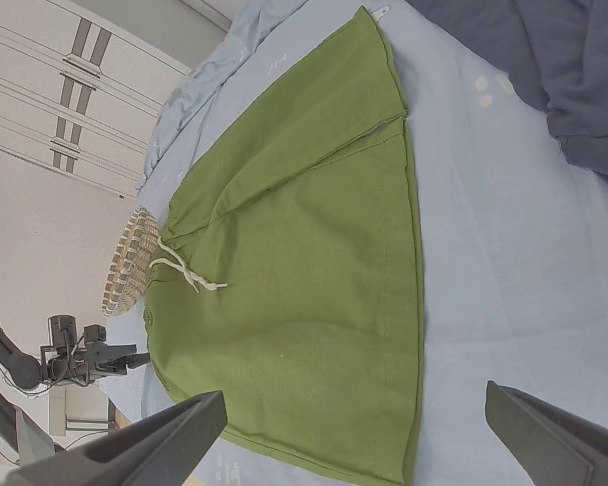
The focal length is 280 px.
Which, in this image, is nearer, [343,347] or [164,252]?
[343,347]

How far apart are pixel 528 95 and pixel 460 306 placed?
0.147m

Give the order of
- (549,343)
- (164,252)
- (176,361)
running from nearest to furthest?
(549,343), (176,361), (164,252)

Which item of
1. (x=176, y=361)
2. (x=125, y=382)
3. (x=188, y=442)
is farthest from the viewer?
(x=125, y=382)

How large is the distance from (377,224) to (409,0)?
297mm

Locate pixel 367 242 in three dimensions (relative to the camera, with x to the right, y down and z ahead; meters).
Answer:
(0.046, 0.000, 0.200)

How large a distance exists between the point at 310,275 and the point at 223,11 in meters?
1.915

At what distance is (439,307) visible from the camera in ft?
0.493

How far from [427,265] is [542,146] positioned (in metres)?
0.104

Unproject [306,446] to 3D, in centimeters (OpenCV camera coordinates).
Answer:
(-0.3, 15.2, 18.2)

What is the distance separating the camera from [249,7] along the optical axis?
700 mm

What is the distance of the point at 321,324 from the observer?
20.0cm

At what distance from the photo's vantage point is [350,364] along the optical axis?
17.4 cm

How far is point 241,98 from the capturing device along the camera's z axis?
0.562 meters

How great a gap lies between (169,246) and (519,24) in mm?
569

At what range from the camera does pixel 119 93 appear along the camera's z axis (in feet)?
4.530

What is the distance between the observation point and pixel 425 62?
0.218 metres

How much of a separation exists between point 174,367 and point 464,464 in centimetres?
30.9

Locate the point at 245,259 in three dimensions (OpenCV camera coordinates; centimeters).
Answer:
(-6.7, 1.8, 32.0)

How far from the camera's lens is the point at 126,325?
0.753m

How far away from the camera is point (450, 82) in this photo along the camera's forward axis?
0.190 metres

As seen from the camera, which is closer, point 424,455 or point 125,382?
point 424,455
